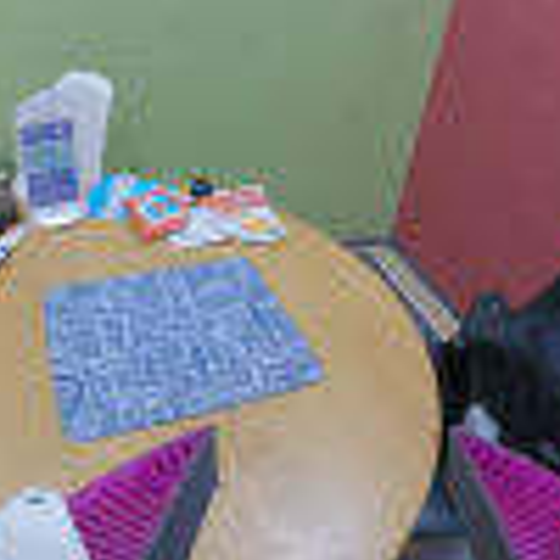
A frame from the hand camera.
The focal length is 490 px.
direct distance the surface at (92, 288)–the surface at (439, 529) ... 26.8 in
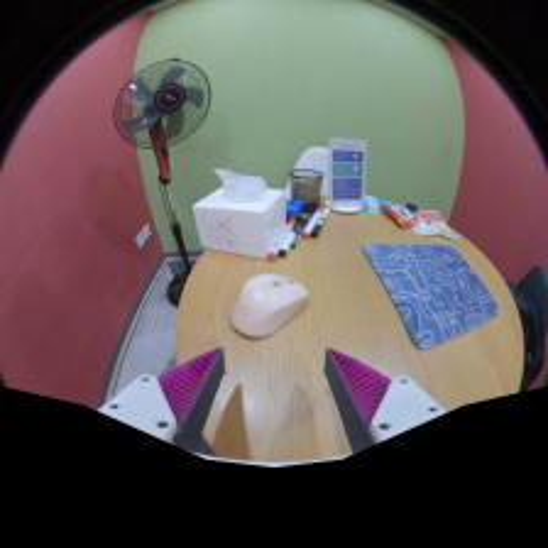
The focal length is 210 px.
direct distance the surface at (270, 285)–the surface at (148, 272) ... 54.6 in
